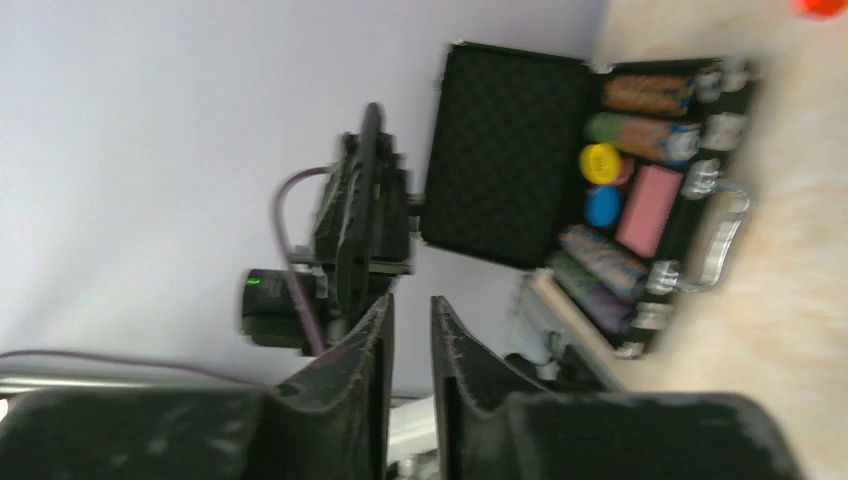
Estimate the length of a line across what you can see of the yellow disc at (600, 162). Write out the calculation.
Real size ≈ 5.0 cm
Edges: (600, 143), (600, 184)
Size in pixels = 184 - 143 = 41 px
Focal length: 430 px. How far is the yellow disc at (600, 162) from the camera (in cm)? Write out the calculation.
Distance from the camera = focal length · real size / size in pixels = 430 · 5.0 / 41 = 52.4 cm
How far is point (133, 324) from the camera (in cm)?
75.6
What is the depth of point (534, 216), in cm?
63.2
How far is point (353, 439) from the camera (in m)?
0.052
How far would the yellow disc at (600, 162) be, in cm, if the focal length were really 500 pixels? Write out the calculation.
Distance from the camera = focal length · real size / size in pixels = 500 · 5.0 / 41 = 61.0 cm
